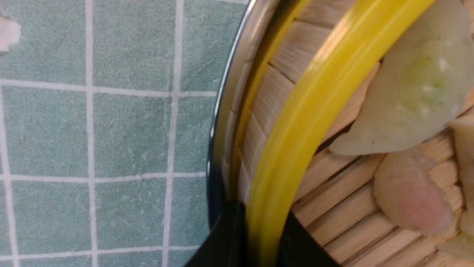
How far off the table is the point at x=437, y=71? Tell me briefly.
Its height is 7.7 centimeters.
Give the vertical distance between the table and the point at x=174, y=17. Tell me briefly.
Its height is 0.0 centimeters.
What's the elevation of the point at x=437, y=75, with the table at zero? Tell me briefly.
Its height is 7.7 centimeters.
